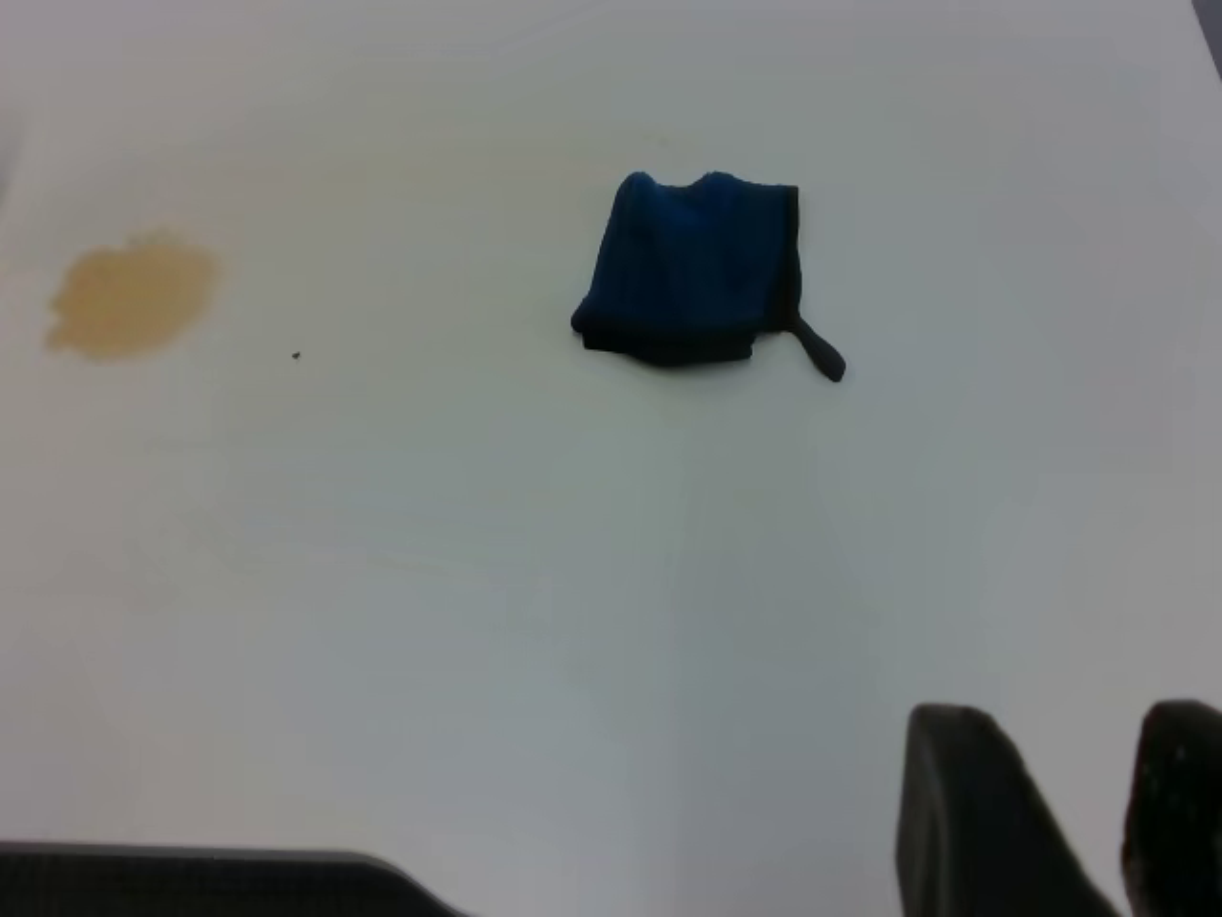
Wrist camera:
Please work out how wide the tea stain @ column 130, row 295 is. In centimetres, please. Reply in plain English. The physical width of the tea stain @ column 130, row 295 comes out to 8.8 centimetres.
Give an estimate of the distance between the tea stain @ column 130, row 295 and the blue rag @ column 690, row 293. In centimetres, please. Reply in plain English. Taking depth into account, the tea stain @ column 130, row 295 and the blue rag @ column 690, row 293 are 29.1 centimetres apart.
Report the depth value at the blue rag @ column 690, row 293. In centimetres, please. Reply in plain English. From the lens, the blue rag @ column 690, row 293 is about 59.0 centimetres away.
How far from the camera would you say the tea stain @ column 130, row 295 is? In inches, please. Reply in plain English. Relative to the camera, the tea stain @ column 130, row 295 sits at a depth of 24.0 inches.
